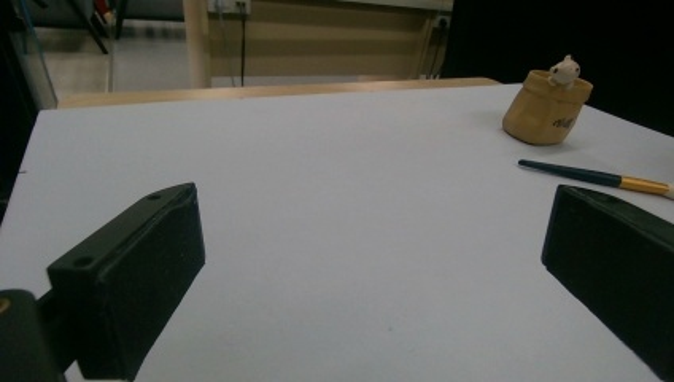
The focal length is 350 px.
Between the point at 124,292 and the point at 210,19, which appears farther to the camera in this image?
the point at 210,19

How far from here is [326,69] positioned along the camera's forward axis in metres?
1.782

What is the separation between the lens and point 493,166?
1.219 feet

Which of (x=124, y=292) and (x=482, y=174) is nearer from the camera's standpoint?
(x=124, y=292)

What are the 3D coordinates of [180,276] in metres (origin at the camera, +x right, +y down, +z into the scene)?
(-0.036, 0.020, 0.079)

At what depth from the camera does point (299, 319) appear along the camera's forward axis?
188 mm

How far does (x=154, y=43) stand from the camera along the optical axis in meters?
3.079

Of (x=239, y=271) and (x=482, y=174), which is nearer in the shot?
(x=239, y=271)

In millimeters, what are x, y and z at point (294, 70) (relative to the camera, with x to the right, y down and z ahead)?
(-210, -596, 1708)

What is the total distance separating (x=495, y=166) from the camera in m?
0.372

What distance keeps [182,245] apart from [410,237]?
0.199 meters

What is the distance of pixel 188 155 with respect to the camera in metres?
0.309

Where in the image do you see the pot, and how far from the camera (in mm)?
[549, 105], 407 mm

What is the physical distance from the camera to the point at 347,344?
17.9 cm

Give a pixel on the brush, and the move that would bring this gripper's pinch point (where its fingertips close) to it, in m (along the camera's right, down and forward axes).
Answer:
(596,177), offset (0.265, -0.017, 0.251)

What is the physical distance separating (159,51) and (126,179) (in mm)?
3197

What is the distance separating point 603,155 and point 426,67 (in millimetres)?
1729

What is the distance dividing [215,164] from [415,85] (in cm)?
46.2

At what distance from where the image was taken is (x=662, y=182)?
0.394 m
